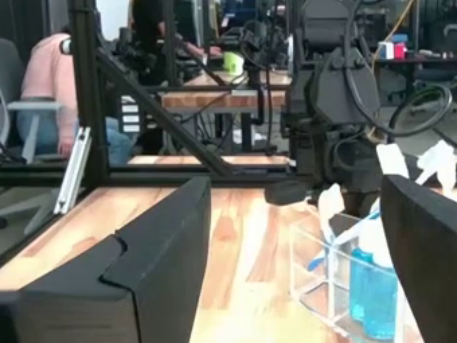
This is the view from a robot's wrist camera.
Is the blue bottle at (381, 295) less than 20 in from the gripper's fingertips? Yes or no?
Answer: Yes
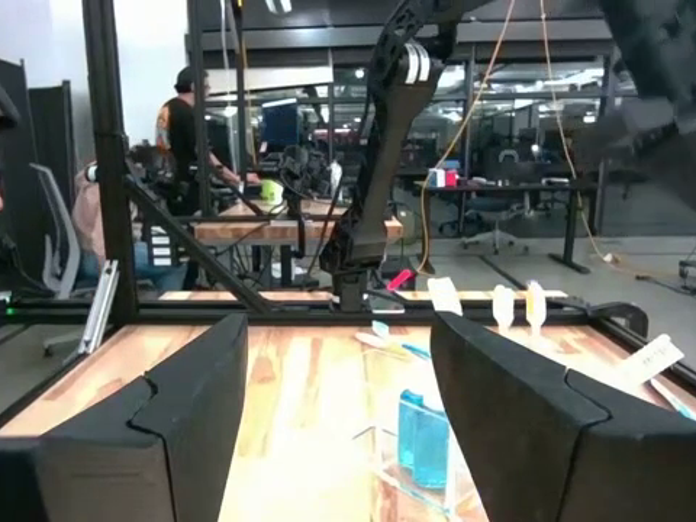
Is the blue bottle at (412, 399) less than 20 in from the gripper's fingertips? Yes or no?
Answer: Yes
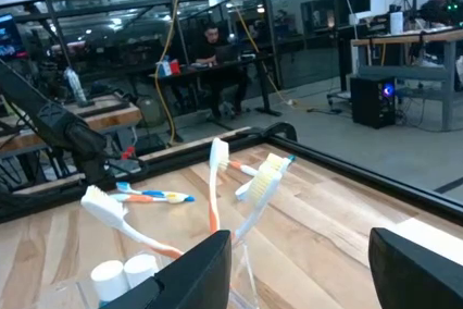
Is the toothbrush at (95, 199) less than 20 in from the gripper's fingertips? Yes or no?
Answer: Yes
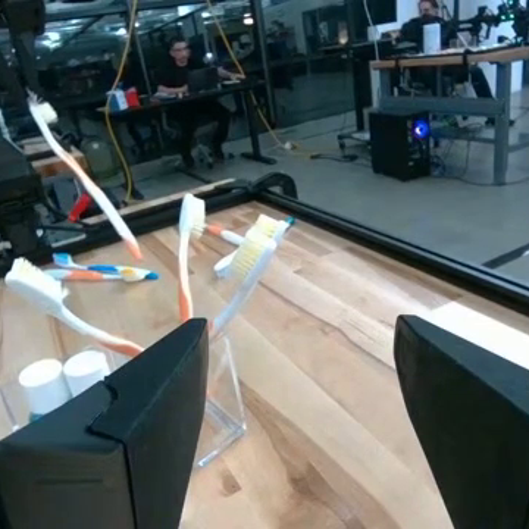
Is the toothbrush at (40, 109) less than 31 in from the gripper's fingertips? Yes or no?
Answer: Yes
